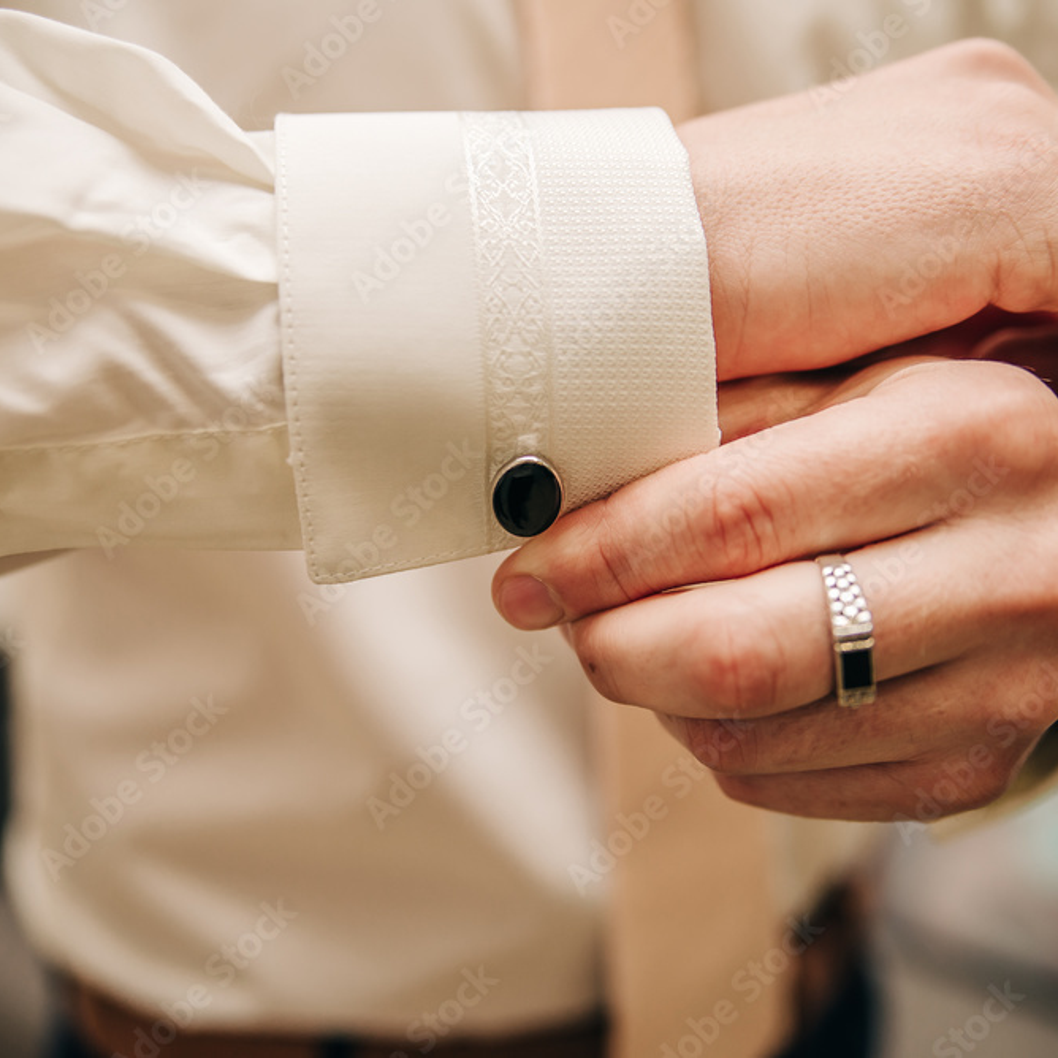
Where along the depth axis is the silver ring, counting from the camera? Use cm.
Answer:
The camera is separated from the silver ring by 15.0 cm.
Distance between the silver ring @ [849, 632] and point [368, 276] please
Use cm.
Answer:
The straight-line distance between the silver ring @ [849, 632] and point [368, 276] is 8.7 cm.
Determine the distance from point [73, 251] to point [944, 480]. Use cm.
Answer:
The distance from point [73, 251] to point [944, 480] is 13.6 cm.
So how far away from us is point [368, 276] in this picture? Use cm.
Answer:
The camera sees point [368, 276] at a depth of 15.1 cm.
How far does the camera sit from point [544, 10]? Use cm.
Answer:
The distance between the camera and point [544, 10] comes out to 21.5 cm.
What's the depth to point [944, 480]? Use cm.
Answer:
Relative to the camera, point [944, 480] sits at a depth of 15.6 cm.
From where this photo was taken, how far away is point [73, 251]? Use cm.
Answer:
Relative to the camera, point [73, 251] sits at a depth of 15.8 cm.
